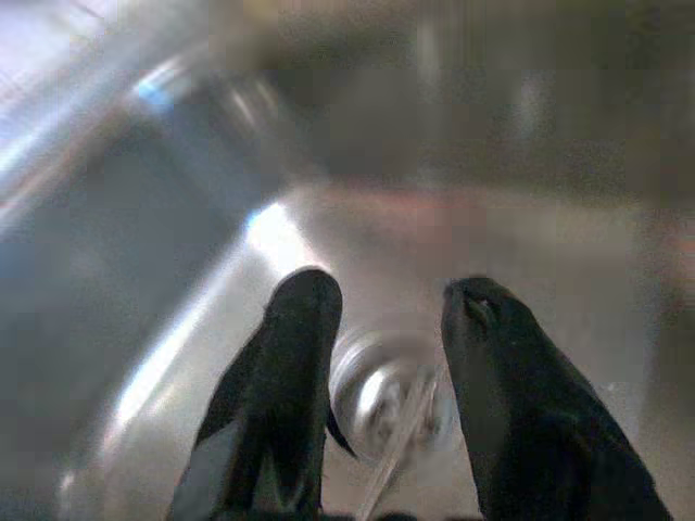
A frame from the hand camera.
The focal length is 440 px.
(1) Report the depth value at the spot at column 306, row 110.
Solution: Approximately 0.320 m.
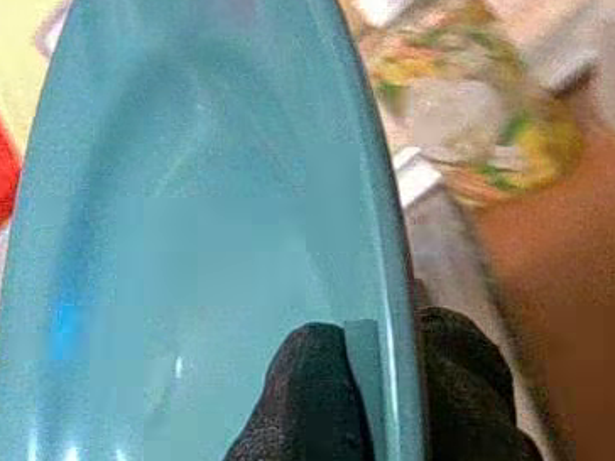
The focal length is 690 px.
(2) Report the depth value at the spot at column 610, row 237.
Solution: Approximately 0.327 m.
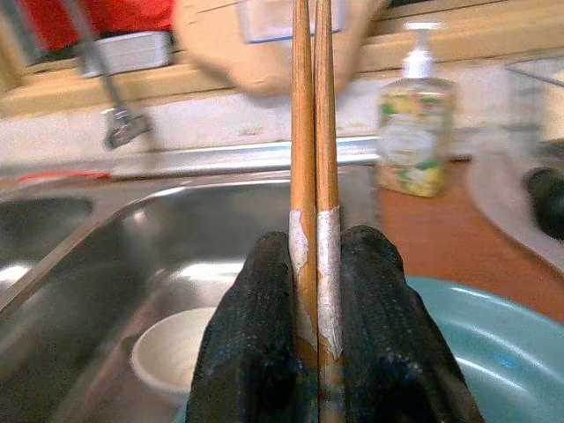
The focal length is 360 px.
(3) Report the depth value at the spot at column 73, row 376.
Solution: Approximately 0.419 m.
